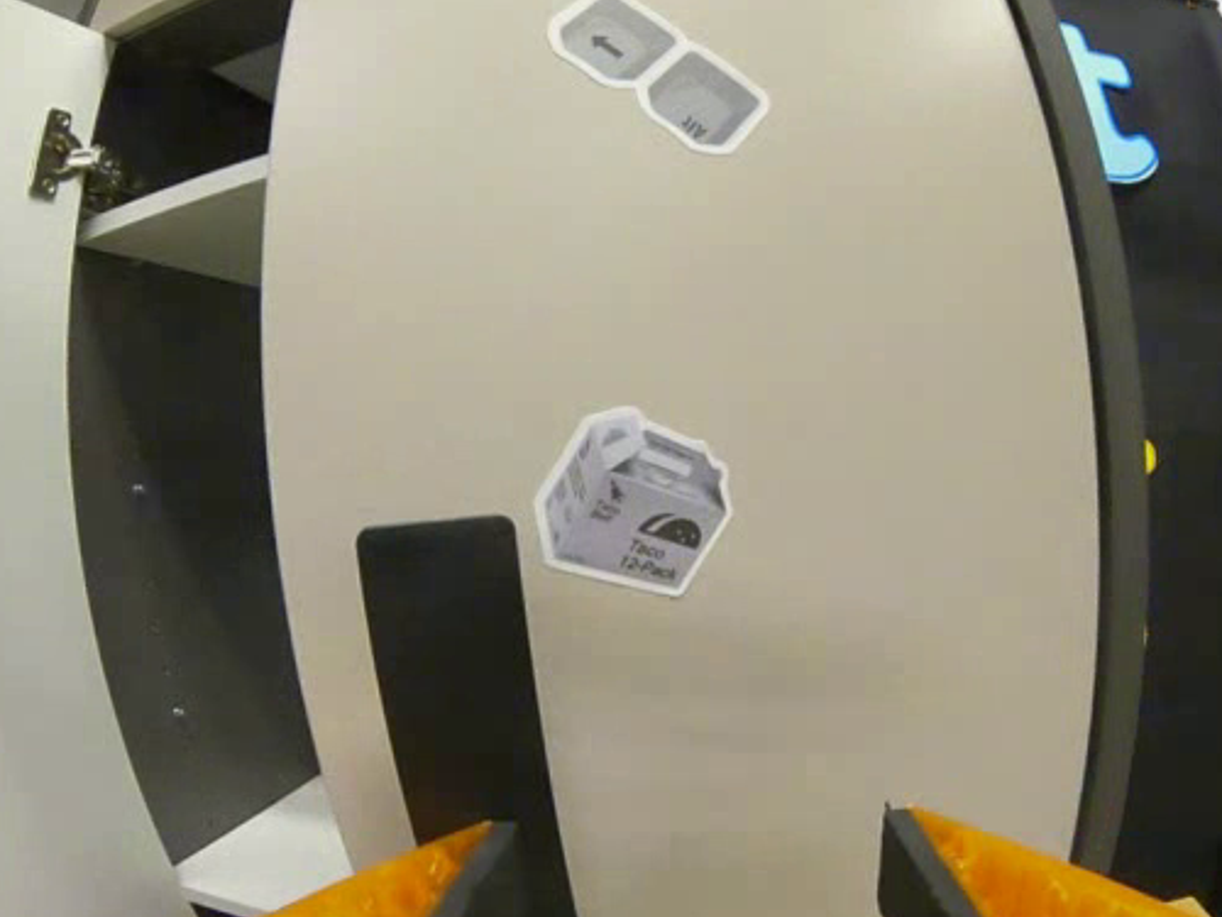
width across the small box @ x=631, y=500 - 5.5 cm.
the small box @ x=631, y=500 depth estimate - 23.8 cm.
